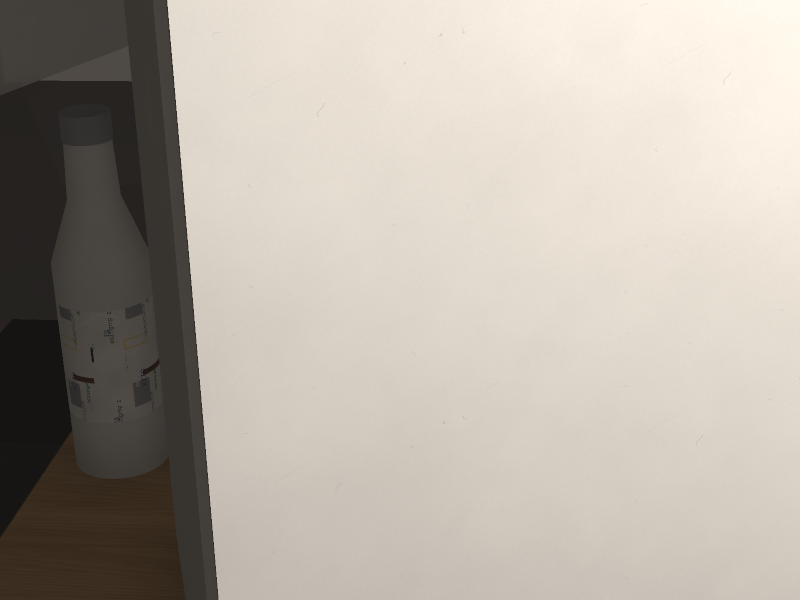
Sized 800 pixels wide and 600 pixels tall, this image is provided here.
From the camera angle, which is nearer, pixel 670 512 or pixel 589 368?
pixel 589 368

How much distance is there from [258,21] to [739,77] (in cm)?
14.6

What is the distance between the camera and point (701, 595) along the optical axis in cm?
48.6

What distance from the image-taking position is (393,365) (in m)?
0.423

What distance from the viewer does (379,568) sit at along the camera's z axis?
450 mm

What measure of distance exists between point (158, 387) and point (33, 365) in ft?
5.586

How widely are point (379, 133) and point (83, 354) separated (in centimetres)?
48.7

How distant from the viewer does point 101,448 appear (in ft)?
2.821

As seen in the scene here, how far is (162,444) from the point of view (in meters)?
0.881

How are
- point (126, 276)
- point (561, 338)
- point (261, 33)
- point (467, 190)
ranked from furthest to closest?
point (126, 276) → point (561, 338) → point (467, 190) → point (261, 33)

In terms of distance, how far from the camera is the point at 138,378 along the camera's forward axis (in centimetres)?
84.8

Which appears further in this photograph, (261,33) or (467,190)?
(467,190)

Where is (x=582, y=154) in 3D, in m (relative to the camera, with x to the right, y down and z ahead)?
(0.054, -0.043, 0.410)

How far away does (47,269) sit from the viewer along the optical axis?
3.660 metres

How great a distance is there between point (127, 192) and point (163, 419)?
11.331ft

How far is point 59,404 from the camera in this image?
234.6 centimetres

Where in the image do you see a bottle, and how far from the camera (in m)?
(105,309), 0.822 m

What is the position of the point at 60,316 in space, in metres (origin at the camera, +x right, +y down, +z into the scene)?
(-0.207, 0.010, 0.837)
